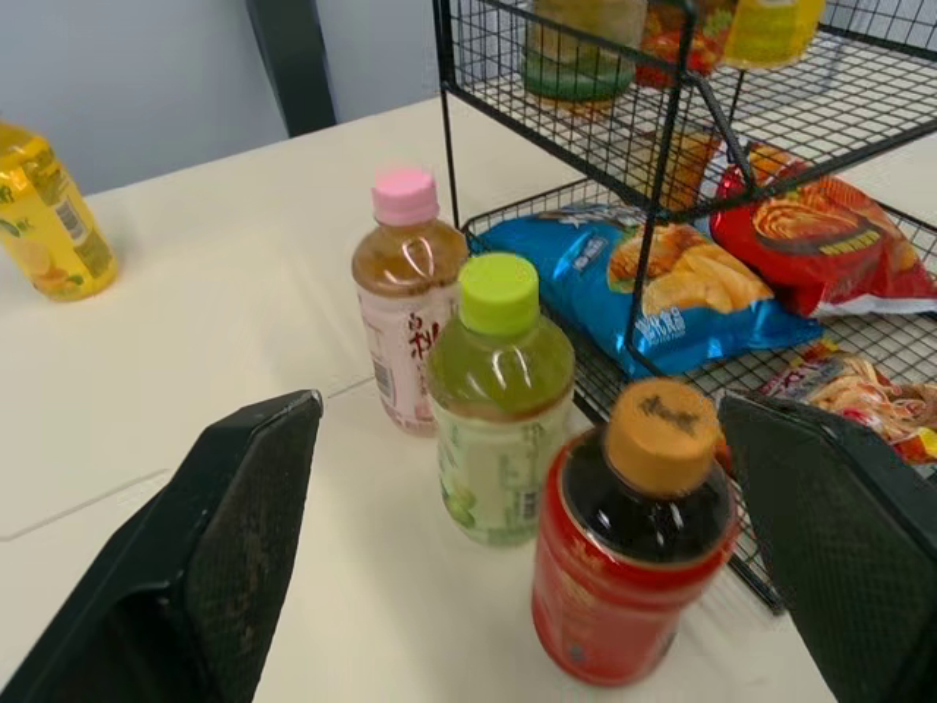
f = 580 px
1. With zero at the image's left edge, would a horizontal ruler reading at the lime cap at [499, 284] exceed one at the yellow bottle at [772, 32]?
no
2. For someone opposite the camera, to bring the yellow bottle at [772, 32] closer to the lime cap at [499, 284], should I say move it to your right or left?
right
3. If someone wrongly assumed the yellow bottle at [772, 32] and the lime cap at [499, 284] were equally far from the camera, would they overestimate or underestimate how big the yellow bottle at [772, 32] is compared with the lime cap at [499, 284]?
underestimate
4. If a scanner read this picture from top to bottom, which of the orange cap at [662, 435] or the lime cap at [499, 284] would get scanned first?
the lime cap
